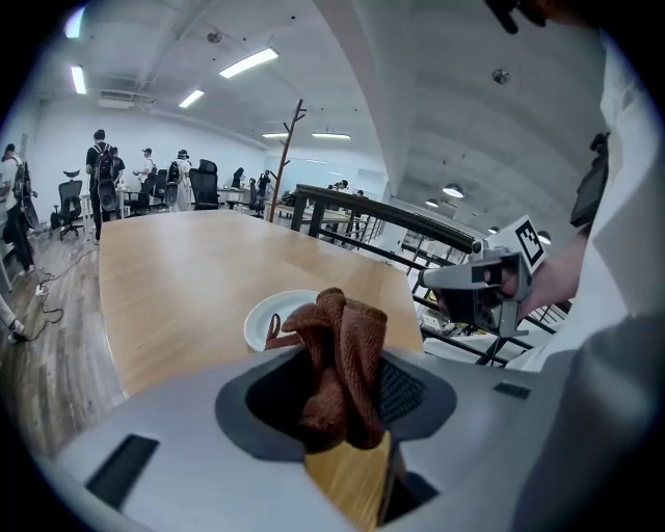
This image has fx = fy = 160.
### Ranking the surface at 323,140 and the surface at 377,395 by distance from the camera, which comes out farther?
surface at 323,140

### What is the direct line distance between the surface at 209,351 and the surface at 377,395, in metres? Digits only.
0.193

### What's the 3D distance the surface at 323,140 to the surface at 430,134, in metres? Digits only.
2.542

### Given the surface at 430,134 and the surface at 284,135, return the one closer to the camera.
surface at 430,134

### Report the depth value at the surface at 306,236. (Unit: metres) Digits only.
0.765

